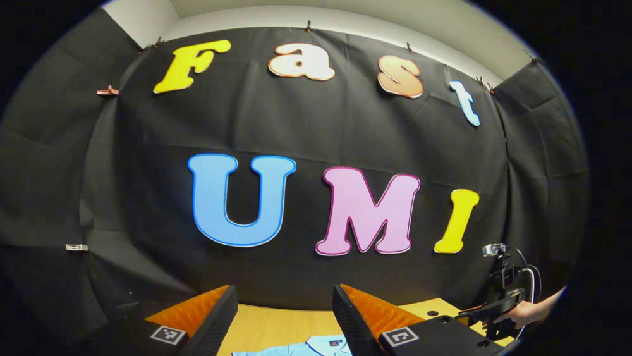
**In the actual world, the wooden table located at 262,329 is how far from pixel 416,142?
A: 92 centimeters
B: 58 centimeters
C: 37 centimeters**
A

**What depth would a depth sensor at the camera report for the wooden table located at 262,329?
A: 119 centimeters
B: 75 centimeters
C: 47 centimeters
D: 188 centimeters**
C

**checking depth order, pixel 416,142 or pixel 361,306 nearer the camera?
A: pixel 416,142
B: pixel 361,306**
B

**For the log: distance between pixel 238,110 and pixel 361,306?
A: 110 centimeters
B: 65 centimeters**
B

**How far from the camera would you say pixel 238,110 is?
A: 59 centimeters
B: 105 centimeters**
A

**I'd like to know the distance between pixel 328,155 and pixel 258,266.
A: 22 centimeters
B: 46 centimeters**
B

